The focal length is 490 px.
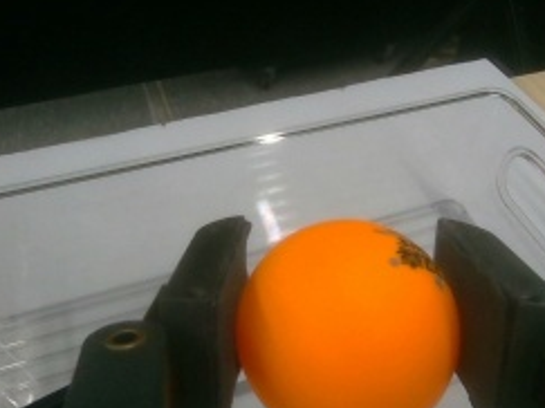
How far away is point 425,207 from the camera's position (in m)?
0.26

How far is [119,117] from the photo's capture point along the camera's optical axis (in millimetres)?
1318

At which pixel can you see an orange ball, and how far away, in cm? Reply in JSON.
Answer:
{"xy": [348, 328], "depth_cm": 6.6}

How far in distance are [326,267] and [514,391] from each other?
0.101 ft

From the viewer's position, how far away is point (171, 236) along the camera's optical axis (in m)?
0.22

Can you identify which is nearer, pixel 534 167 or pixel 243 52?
pixel 534 167

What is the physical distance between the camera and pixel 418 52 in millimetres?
1390

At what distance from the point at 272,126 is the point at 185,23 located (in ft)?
3.16

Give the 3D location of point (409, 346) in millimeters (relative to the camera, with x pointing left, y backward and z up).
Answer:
(-19, -66, -20)

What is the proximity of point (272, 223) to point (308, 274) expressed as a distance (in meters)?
0.17

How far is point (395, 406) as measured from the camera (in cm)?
6.6

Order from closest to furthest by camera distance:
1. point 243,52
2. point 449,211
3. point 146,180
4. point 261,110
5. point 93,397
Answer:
1. point 93,397
2. point 146,180
3. point 449,211
4. point 261,110
5. point 243,52

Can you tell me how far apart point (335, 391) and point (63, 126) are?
1.36 m

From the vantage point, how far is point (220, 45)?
1259mm

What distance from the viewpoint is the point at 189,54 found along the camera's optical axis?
4.116ft

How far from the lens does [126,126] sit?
129.4 centimetres

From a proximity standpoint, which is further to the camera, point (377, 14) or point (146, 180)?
point (377, 14)

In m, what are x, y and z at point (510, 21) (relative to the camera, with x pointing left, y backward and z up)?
(-0.610, -1.230, 0.467)
